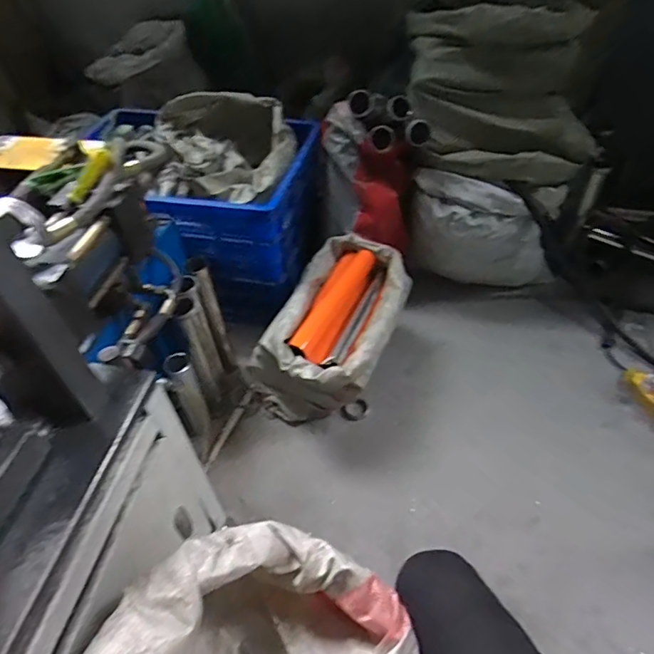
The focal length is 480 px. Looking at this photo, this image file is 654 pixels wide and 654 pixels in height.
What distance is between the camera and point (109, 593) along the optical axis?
1.809 ft

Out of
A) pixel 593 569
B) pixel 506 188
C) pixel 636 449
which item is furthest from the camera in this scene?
pixel 506 188

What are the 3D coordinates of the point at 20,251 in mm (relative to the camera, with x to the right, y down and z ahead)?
(-289, -71, 452)

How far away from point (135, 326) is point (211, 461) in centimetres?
42.1

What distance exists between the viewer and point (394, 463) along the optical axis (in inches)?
44.62

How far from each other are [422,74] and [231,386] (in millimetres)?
974

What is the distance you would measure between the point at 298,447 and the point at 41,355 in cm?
72.8

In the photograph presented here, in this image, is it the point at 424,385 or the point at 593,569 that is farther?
the point at 424,385

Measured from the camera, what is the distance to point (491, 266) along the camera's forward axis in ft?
4.801

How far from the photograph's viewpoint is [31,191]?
2.481 feet

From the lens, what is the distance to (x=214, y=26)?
6.348 ft

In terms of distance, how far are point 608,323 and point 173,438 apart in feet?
4.460

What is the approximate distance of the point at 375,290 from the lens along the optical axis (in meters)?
1.298

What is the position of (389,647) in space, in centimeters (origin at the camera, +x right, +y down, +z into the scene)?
(7.3, 37.6, 56.3)

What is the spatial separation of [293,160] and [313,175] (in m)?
0.233

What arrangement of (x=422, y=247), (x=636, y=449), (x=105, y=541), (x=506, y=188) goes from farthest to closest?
1. (x=422, y=247)
2. (x=506, y=188)
3. (x=636, y=449)
4. (x=105, y=541)

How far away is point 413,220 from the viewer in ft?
4.574

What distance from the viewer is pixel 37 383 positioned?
52.6 centimetres

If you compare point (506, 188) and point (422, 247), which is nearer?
point (506, 188)

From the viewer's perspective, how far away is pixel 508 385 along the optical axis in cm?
130.4

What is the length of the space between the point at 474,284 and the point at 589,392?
1.522 ft

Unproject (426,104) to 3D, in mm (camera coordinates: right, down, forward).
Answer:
(279, -625, 1348)

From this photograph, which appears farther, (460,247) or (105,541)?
(460,247)
